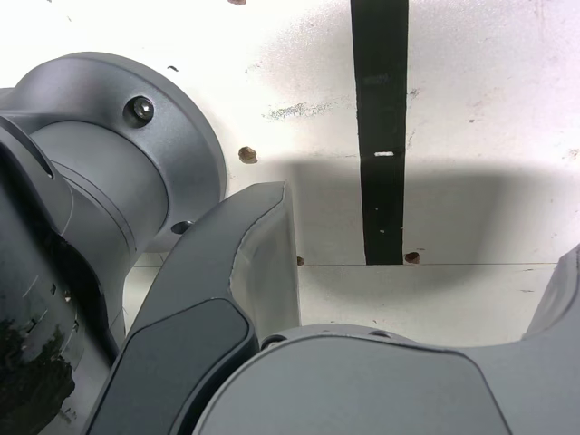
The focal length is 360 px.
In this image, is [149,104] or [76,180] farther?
[149,104]

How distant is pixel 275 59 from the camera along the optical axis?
0.462 feet

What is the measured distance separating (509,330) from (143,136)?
233 millimetres

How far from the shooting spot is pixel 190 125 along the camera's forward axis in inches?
6.01

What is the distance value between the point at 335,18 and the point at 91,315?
0.446 ft

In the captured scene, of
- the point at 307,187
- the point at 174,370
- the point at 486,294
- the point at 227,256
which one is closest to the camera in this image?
the point at 174,370

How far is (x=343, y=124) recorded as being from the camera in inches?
6.04

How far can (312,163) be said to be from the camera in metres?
0.167

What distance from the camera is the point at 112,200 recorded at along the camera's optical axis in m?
0.129

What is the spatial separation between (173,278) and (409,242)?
139mm

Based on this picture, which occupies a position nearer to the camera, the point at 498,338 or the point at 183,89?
the point at 183,89

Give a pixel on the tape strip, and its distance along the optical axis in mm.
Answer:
(379,137), 154 mm

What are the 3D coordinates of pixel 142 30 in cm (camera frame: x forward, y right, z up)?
(14.1, -5.8, 7.6)

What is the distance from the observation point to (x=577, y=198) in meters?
0.158

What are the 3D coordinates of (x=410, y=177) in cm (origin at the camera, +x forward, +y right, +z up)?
(16.4, 5.7, 1.9)

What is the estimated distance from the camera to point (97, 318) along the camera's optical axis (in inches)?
4.73

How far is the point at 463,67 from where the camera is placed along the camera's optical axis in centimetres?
13.3

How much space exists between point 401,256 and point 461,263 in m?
0.032
